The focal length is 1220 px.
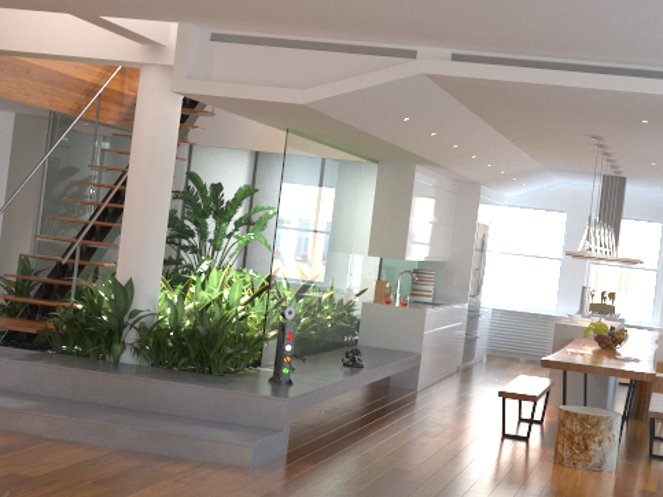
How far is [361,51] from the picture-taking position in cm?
769

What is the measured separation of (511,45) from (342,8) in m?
1.11

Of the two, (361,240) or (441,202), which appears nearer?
(361,240)

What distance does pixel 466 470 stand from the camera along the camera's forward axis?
820cm

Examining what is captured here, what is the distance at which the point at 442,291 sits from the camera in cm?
1479

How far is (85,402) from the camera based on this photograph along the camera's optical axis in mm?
8505

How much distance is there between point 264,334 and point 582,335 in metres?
3.33

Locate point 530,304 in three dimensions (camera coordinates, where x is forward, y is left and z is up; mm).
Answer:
(17172, -2833, -794)

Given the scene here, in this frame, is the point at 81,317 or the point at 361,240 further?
the point at 361,240

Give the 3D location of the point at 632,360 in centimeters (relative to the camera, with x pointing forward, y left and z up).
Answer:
(993, -249, -93)

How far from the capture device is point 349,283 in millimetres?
11955

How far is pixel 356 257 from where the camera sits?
39.7 feet

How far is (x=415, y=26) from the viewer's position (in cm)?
686

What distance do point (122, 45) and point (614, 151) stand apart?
4.59m

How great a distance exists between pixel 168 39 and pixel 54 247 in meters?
3.07

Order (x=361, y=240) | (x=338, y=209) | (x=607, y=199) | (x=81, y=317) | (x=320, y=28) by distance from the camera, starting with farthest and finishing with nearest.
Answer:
(x=607, y=199), (x=361, y=240), (x=338, y=209), (x=81, y=317), (x=320, y=28)

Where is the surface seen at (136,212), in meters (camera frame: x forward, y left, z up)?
(9.15, 1.42, 0.27)

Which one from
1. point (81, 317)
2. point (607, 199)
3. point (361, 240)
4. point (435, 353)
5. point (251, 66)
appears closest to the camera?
point (251, 66)

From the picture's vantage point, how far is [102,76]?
11.6 m

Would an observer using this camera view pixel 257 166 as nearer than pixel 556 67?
No

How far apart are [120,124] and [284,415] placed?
4.87 m

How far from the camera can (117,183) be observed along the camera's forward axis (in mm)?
11344

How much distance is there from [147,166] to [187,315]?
1.16 metres
